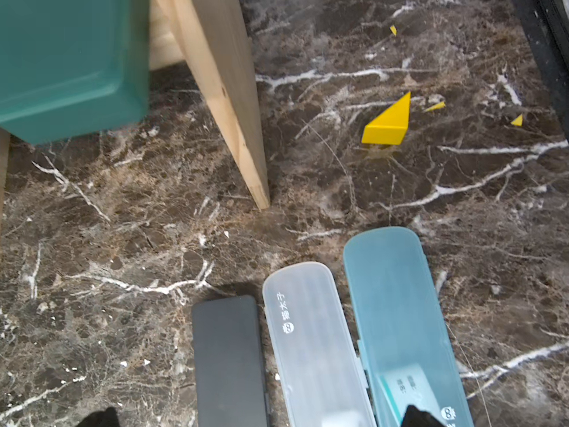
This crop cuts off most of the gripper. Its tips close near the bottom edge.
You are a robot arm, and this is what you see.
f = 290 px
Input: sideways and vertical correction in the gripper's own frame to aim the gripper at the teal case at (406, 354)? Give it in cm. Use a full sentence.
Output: Move the gripper 13.7 centimetres to the right and 10.9 centimetres down.
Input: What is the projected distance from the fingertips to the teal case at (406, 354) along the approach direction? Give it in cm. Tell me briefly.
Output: 14.3 centimetres forward.
